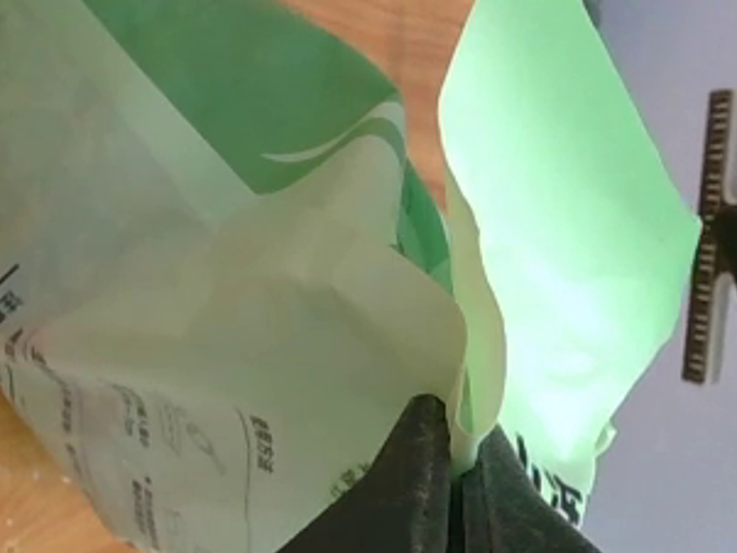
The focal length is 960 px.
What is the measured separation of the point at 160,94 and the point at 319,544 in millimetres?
126

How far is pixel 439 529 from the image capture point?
3.78 inches

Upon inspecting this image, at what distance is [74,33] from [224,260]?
0.07m

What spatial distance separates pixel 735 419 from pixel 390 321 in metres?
0.70

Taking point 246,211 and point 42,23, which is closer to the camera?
point 246,211

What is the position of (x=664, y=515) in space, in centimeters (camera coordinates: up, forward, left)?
(-20.8, 80.5, -25.8)

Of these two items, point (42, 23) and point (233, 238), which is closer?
point (233, 238)

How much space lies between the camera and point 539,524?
0.312 ft

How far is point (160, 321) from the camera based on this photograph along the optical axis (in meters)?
0.18

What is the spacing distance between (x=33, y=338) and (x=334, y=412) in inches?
3.17

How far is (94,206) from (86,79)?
0.03m

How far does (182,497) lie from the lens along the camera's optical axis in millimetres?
206

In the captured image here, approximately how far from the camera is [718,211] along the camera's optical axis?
43.6 cm

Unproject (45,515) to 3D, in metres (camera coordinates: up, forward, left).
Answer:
(-0.078, 0.319, 0.104)

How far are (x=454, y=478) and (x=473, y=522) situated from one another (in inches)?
0.69

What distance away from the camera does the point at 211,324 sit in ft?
0.57

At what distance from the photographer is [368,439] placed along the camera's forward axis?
0.15 meters

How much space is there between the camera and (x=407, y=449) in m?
0.12

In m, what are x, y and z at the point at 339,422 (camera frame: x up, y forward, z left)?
(-0.024, 0.158, 0.005)

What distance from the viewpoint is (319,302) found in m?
0.15
